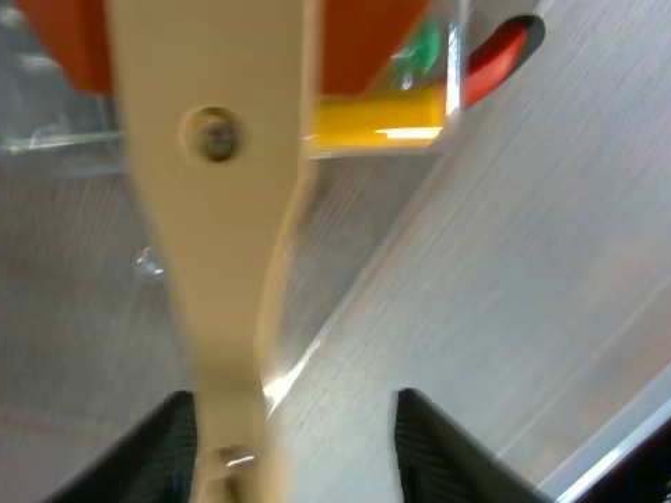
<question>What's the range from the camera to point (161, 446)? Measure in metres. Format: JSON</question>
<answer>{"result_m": 0.07}</answer>
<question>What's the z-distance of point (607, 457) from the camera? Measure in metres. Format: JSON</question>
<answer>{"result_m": 0.32}</answer>
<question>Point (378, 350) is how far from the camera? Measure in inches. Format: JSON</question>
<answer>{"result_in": 8}</answer>
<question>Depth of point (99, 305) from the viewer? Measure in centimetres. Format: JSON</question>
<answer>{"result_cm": 16}</answer>
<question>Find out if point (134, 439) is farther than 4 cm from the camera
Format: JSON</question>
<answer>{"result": true}</answer>
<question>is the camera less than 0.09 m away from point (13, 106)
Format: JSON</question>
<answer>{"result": false}</answer>
